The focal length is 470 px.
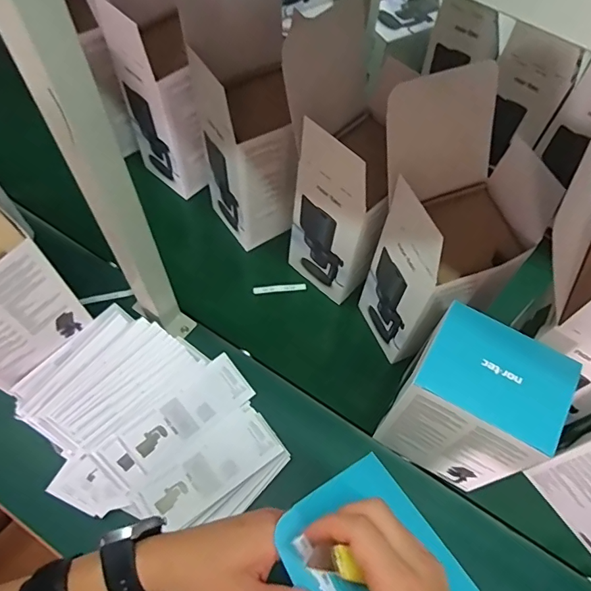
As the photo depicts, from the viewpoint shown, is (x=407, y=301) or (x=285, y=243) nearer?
(x=407, y=301)

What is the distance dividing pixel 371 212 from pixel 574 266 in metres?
0.24

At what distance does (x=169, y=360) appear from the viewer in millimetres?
664

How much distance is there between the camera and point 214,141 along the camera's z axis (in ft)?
2.25

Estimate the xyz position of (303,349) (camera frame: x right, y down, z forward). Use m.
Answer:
(0.014, 0.093, 0.795)

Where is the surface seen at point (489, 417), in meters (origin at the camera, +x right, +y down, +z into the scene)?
(0.195, 0.123, 0.456)

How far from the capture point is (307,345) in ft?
2.61

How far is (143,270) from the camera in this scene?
24.56 inches

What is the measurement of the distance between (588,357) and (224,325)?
1.897ft

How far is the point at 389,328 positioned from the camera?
682 mm

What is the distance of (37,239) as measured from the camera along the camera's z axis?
32.26 inches

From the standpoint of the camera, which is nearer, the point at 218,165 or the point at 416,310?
the point at 416,310

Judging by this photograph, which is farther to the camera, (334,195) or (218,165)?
(218,165)

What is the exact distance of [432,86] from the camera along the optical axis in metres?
0.52

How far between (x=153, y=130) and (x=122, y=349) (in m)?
0.37

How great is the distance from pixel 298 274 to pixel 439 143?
1.065ft

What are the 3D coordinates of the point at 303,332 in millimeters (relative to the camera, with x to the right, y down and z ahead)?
(14, 63, 792)

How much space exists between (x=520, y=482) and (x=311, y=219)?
0.49 meters

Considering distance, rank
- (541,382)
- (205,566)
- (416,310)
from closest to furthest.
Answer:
(205,566) < (541,382) < (416,310)

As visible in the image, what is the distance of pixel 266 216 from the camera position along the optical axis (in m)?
0.79

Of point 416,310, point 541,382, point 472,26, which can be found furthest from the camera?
point 472,26

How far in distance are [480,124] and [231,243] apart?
1.536ft

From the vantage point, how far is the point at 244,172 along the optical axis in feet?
2.21
